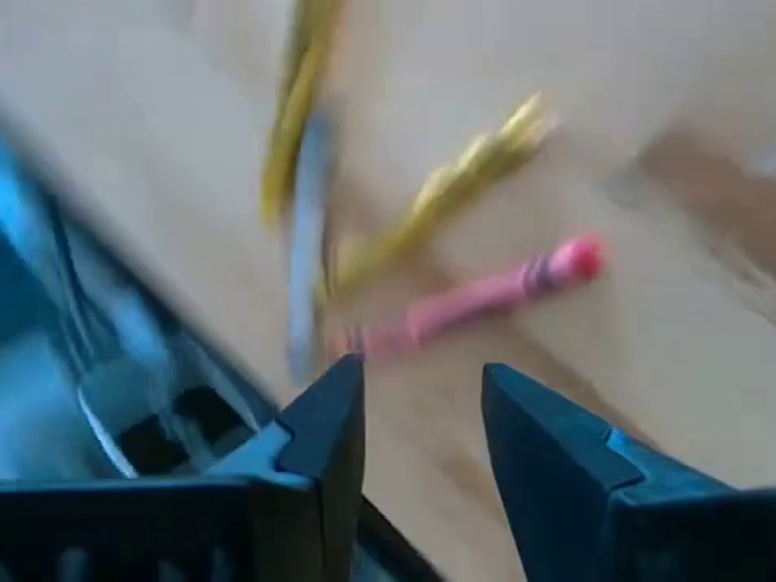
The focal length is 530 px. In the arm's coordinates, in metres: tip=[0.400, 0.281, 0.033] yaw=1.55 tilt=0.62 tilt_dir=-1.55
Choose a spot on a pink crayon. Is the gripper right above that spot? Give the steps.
Pink crayon: pixel (484, 291)
Where the gripper would land: (505, 324)
Offset right in the picture ≈ -0.006 m
Offset up in the picture ≈ 0.008 m
Picture right, in the arm's axes = (cos(yaw), sin(yaw)) = (cos(1.55), sin(1.55)) = (0.021, 1.000)
Picture up, in the arm's axes = (-sin(yaw), cos(yaw)) = (-1.000, 0.021)
Move = offset right × picture right + offset up × picture up = -0.006 × (0.021, 1.000) + 0.008 × (-1.000, 0.021) = (-0.008, -0.006) m
Goal = tip + move = (0.400, 0.281) + (-0.008, -0.006) = (0.392, 0.275) m
Length of the move = √((-0.008)² + (-0.006)²) = 0.010 m
Lined up (within 0.02 m)? 0.010 < 0.02, so yes
